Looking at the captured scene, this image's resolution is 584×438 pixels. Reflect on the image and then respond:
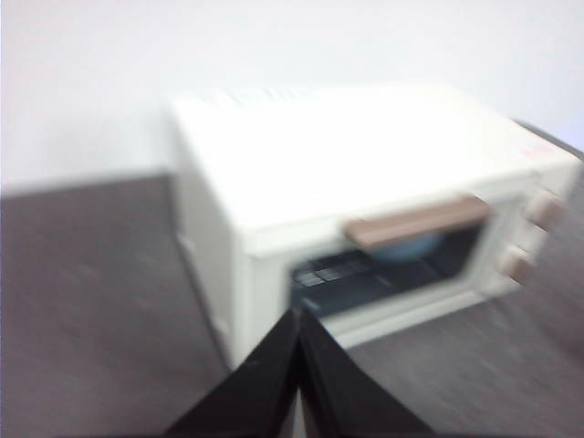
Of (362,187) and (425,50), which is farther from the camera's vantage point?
(425,50)

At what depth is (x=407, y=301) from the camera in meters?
0.44

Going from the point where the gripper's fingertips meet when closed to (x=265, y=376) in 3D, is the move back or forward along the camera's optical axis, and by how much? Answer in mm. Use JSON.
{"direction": "back", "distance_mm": 39}

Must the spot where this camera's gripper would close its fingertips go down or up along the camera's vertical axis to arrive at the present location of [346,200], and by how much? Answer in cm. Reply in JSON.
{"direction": "up", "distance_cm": 4.4}

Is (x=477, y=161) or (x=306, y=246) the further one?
(x=477, y=161)

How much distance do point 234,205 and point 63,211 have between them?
413 mm

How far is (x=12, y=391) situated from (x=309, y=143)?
35.4 centimetres

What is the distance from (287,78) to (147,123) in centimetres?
23.4

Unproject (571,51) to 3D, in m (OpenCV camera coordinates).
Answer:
(0.616, -0.380, 0.937)

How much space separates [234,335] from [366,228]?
14.8 centimetres

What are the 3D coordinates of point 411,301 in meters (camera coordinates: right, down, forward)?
(0.120, 0.087, 0.441)

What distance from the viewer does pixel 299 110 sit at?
0.44 m

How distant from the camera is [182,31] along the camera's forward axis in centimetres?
57.8

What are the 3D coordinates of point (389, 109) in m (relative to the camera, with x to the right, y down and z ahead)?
(0.103, -0.125, 0.474)

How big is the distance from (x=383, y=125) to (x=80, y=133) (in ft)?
1.43

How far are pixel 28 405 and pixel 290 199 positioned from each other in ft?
0.99

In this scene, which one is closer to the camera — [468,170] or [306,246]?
[306,246]

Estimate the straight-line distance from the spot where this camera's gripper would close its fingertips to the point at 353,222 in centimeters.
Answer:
19.8

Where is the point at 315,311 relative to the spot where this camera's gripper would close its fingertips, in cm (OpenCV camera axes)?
(1.5, 6.0, 27.9)

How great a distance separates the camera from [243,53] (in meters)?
0.63

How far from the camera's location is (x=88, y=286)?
1.597 ft

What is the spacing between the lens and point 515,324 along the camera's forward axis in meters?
0.51

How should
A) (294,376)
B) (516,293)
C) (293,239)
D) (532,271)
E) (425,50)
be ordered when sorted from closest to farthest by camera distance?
(294,376), (293,239), (516,293), (532,271), (425,50)

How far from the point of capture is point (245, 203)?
0.30 metres

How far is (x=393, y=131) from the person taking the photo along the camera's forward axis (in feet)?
1.40

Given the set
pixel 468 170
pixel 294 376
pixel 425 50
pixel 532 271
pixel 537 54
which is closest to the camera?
pixel 294 376

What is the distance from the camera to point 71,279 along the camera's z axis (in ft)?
1.61
